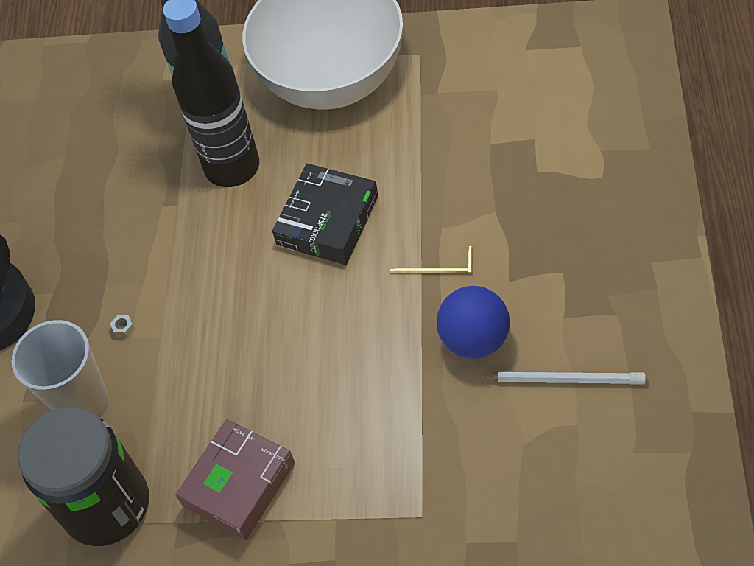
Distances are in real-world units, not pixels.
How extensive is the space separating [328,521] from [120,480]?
185 millimetres

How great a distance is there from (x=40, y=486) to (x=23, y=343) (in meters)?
0.162

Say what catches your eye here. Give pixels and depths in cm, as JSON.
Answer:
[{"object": "ball", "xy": [473, 322], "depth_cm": 109.8}, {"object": "jar", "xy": [83, 476], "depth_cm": 98.6}]

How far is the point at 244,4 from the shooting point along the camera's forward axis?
2627 millimetres

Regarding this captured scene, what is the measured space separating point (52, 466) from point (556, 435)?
1.424 feet

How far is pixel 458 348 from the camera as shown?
111.2 cm

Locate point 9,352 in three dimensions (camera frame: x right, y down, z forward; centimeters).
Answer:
(-35.8, 6.8, 120.4)

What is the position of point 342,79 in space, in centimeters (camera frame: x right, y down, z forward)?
(-3.7, -22.1, 133.9)

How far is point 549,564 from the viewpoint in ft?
3.413

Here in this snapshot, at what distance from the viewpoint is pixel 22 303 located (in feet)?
3.919

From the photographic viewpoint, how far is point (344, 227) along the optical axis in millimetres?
1207

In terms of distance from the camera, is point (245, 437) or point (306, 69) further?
point (306, 69)

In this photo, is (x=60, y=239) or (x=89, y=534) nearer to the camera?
(x=89, y=534)

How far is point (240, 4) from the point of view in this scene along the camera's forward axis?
2.628m

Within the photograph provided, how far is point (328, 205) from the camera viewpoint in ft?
4.011

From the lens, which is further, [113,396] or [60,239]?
[60,239]

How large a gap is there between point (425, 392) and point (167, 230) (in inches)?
12.84

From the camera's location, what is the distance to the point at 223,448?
43.07 inches
